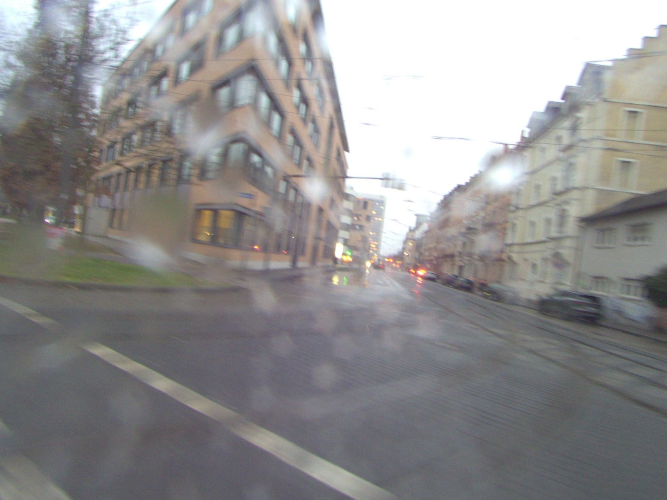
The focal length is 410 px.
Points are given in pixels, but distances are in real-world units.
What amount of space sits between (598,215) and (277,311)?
2627 centimetres

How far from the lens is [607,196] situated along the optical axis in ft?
98.6

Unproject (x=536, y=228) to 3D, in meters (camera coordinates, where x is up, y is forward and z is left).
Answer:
(1.89, 39.00, -19.15)

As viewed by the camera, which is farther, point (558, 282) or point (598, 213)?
point (558, 282)

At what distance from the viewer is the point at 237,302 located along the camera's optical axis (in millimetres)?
11166

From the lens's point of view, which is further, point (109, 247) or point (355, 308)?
point (109, 247)

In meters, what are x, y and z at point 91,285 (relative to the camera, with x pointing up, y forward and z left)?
(-0.91, 10.79, 6.37)

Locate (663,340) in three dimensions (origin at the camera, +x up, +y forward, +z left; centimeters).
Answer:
(-377, 1783, -1429)

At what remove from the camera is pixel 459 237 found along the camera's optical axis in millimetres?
68493

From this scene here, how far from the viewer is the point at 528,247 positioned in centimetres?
4047

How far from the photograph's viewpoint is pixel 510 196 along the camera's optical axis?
48.4 meters

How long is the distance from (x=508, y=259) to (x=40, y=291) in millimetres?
44149

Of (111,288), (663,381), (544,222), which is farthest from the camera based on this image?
(544,222)

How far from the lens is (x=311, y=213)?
1724 inches

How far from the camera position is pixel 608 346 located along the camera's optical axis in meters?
13.3

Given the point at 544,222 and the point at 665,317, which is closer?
the point at 665,317

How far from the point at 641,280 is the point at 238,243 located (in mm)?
21439

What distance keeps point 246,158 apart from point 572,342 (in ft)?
55.8

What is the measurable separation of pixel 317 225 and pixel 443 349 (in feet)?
152

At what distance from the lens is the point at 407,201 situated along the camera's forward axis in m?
46.9

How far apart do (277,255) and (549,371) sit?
24.5 meters

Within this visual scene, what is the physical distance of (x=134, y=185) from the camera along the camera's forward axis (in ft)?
120

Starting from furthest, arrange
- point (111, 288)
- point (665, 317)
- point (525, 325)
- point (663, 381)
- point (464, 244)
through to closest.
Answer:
point (464, 244) → point (665, 317) → point (525, 325) → point (111, 288) → point (663, 381)
